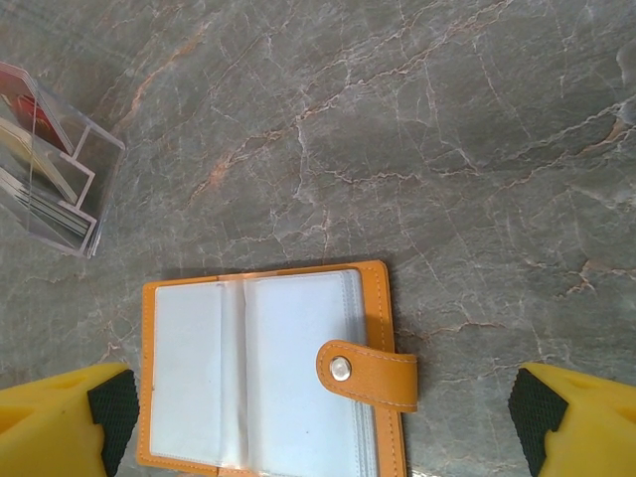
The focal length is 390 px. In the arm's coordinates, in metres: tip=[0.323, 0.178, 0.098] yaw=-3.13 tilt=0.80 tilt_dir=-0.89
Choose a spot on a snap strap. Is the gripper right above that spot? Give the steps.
Snap strap: at (368, 373)
Where the gripper would land: (428, 344)
Error right in the picture: about -0.018 m
Error up in the picture: about -0.010 m
Picture right, in the arm's axes = (cos(yaw), sin(yaw)) = (cos(-3.13), sin(-3.13)) = (-1.000, -0.012)
Picture up, in the arm's axes = (-sin(yaw), cos(yaw)) = (0.012, -1.000)
Move = error right * picture right + error up * picture up = -0.018 * (-1.000, -0.012) + (-0.010) * (0.012, -1.000) = (0.018, 0.010) m
Goal = tip + move = (0.323, 0.178) + (0.018, 0.010) = (0.341, 0.188) m
Distance to move = sqrt(0.018^2 + 0.010^2) = 0.021 m
Lined up (within 0.02 m)? 0.021 >= 0.02, so no
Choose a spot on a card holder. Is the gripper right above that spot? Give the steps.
Card holder: at (378, 308)
Where the gripper would land: (428, 344)
Error right in the picture: about -0.019 m
Error up in the picture: about 0.014 m
Picture right, in the arm's axes = (cos(yaw), sin(yaw)) = (cos(-3.13), sin(-3.13)) = (-1.000, -0.012)
Picture up, in the arm's axes = (-sin(yaw), cos(yaw)) = (0.012, -1.000)
Move = error right * picture right + error up * picture up = -0.019 * (-1.000, -0.012) + 0.014 * (0.012, -1.000) = (0.019, -0.014) m
Goal = tip + move = (0.323, 0.178) + (0.019, -0.014) = (0.342, 0.164) m
Distance to move = sqrt(0.019^2 + (-0.014)^2) = 0.024 m
Lined up (within 0.02 m)? 0.024 >= 0.02, so no
